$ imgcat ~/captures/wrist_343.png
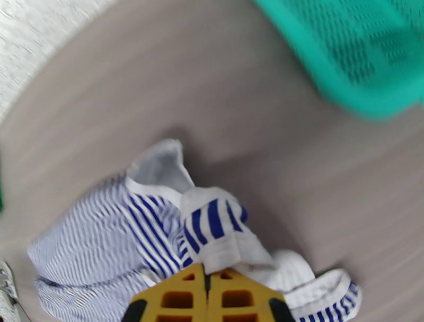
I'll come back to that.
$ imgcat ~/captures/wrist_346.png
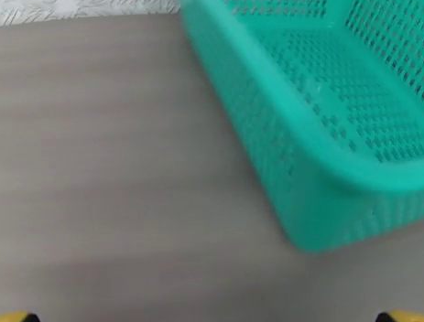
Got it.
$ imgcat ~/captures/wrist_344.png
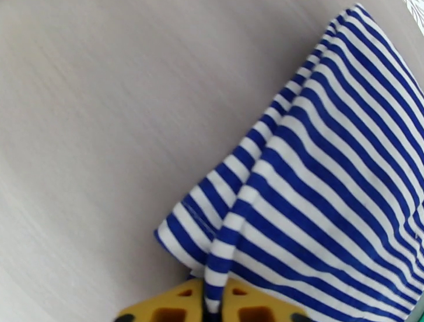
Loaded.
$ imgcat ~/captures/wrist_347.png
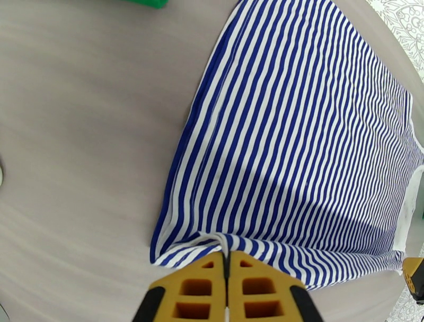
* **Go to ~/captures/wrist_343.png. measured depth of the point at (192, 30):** 23.2 centimeters
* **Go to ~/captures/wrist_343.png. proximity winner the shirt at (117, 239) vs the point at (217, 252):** the point at (217, 252)
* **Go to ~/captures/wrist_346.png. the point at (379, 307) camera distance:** 19.1 centimeters
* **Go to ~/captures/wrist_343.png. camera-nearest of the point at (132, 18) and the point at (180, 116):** the point at (180, 116)
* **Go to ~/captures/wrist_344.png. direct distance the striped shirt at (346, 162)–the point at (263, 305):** 6.3 centimeters
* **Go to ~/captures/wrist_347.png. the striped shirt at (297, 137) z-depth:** 19.4 centimeters
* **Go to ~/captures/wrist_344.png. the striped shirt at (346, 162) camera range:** 8.8 centimeters
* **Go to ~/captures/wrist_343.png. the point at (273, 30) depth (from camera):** 20.5 centimeters
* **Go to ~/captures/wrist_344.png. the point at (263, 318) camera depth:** 6.7 centimeters
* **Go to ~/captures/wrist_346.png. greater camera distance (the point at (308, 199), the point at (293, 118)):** the point at (308, 199)
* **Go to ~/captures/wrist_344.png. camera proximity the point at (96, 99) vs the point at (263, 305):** the point at (263, 305)
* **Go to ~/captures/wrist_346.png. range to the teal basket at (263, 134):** 21.4 centimeters
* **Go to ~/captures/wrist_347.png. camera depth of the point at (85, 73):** 13.1 centimeters
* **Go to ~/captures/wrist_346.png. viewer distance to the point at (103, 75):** 32.0 centimeters
